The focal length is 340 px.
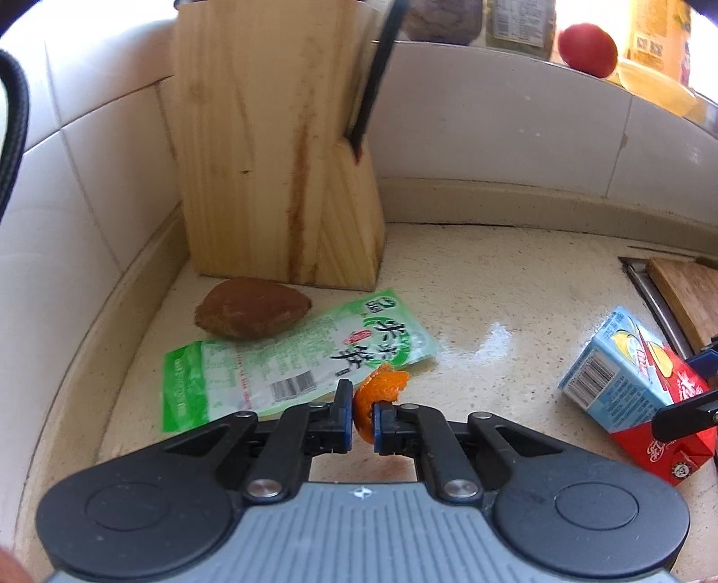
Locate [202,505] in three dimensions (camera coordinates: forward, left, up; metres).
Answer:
(0.051, 0.030, -0.037)

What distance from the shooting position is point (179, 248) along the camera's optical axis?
0.271 metres

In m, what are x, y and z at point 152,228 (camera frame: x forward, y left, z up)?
(0.248, 0.184, 0.074)

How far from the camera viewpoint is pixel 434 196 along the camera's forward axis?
0.945ft

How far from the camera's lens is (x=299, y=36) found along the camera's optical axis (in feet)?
0.402

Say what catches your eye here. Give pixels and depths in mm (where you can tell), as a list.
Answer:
- table (493,292): 242 mm
- red tomato (588,49)
- flat green wrapper (292,363): 202 mm
- curled orange peel (382,390): 129 mm
- brown root vegetable (251,307): 199 mm

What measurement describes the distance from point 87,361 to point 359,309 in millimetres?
190

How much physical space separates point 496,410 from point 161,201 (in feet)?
1.029

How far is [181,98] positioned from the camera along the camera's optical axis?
0.498 ft

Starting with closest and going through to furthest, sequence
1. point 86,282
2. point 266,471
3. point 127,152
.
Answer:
point 266,471
point 86,282
point 127,152

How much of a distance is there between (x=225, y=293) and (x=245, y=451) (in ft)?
0.455

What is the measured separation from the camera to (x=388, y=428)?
104 mm

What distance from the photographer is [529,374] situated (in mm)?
191

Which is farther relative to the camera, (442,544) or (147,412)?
(147,412)

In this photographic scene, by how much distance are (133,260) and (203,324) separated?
0.320ft

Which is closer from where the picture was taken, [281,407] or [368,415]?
[368,415]

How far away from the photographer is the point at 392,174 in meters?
0.285

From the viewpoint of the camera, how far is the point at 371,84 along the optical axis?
0.149m
